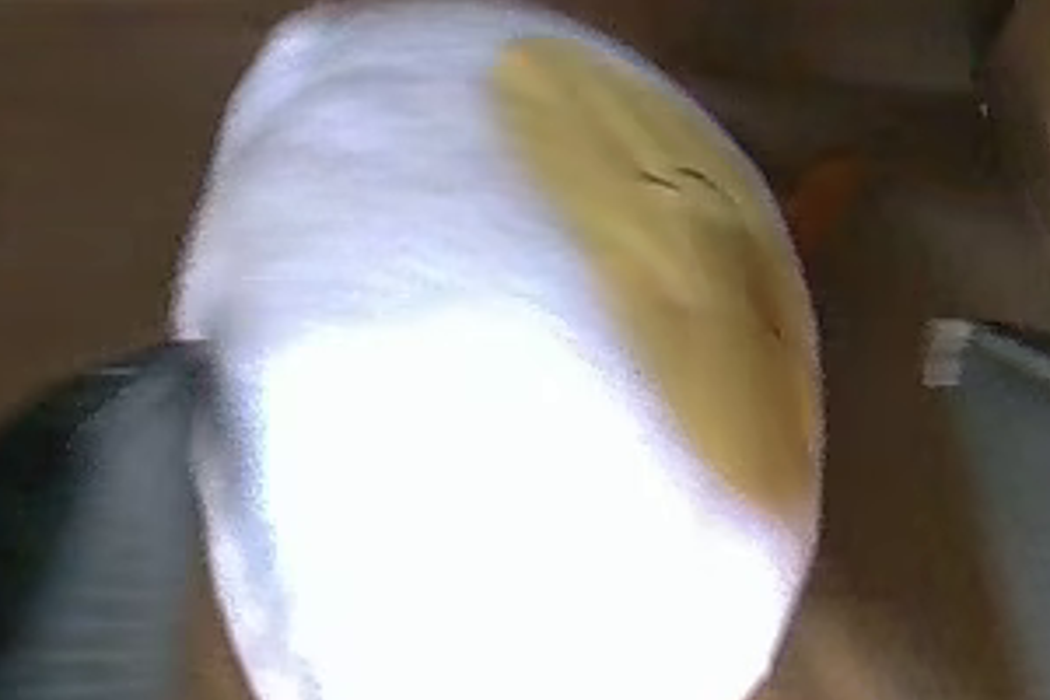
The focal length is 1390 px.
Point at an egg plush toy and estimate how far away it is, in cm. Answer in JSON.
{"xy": [491, 288], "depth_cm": 9.8}
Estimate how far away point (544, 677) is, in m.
0.10
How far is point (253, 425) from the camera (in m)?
0.10
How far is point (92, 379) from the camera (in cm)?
9.0
